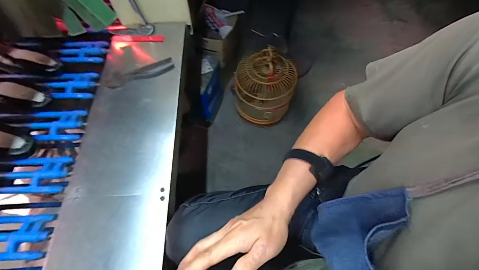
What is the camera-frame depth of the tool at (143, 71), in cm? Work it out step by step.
Opposite edges: (101, 83), (174, 64)
True size across the view ≈ 22.1 cm
Size in the image = √((174 − 101)² + (83 − 64)²) = 75 px
Focal length ≈ 230 px
Depth = focal length × true size / size in the image = 230 × 22.1 / 75 = 67.8 cm
